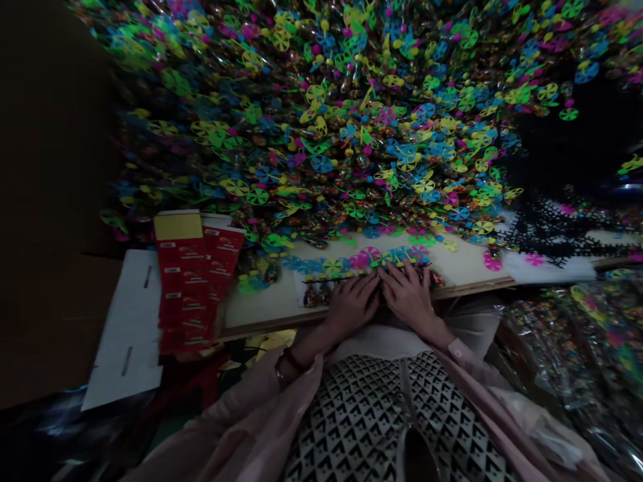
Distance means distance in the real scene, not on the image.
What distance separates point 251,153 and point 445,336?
1.901ft

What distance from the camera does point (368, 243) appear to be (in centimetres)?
48.9

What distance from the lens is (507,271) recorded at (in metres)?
0.421

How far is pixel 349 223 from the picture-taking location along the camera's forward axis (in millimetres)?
474

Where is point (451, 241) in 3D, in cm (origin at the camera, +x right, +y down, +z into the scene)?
(31.5, 0.2, 46.3)

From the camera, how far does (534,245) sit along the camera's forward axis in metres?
0.431

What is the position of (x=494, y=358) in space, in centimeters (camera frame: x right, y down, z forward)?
(82.2, 75.0, 87.3)

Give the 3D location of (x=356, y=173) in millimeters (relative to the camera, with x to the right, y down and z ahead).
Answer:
(78, -195, 457)

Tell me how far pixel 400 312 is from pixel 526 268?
0.364 meters

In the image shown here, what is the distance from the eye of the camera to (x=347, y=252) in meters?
0.488

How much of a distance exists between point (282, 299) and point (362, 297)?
0.686 feet

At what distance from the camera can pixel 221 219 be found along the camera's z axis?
0.485 meters

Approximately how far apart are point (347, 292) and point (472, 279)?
1.011 ft

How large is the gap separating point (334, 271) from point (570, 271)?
1.887 feet

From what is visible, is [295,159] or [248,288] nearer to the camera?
[295,159]

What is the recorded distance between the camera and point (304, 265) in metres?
0.476

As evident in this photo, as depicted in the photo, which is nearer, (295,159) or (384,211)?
(295,159)

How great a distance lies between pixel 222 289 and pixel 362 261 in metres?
0.289

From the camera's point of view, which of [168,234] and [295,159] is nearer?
[295,159]

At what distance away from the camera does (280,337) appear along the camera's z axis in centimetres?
108.7

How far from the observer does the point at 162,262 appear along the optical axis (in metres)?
0.507
